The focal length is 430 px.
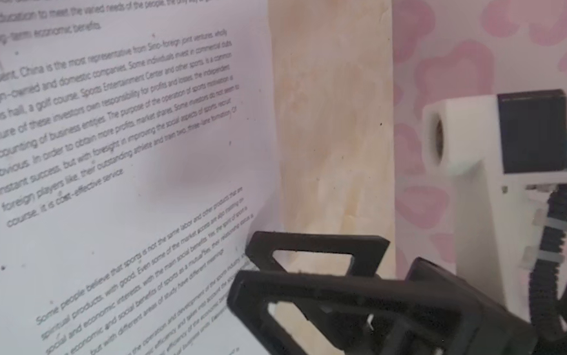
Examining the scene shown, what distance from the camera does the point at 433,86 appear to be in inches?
20.61

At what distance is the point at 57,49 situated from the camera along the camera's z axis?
0.488 feet

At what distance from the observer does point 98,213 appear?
169 millimetres

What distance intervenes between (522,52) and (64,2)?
448mm

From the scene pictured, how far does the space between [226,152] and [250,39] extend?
0.06 meters

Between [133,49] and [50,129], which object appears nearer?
[50,129]

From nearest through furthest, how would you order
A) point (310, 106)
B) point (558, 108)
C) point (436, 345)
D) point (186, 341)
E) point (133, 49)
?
point (436, 345) < point (133, 49) < point (558, 108) < point (186, 341) < point (310, 106)

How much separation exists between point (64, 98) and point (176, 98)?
61mm

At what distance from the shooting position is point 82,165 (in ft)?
0.53

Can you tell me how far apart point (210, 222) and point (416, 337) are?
115mm

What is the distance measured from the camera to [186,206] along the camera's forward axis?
0.21m

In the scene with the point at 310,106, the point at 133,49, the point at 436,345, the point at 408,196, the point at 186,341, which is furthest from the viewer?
the point at 408,196

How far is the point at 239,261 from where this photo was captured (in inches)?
10.15

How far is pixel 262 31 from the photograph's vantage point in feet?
0.86

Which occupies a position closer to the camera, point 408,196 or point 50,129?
point 50,129

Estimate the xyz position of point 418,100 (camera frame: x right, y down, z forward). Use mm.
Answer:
(145, -79, 535)

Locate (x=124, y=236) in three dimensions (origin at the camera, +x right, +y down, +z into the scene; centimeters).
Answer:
(-7.0, 2.4, 18.1)

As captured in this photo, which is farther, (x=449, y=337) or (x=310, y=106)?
(x=310, y=106)

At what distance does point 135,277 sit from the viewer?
0.618 ft

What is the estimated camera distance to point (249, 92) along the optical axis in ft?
0.84

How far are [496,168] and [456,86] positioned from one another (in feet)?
1.12

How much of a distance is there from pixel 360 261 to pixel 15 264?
0.613ft

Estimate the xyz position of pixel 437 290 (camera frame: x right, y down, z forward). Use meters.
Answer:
(0.049, 0.036, 0.158)
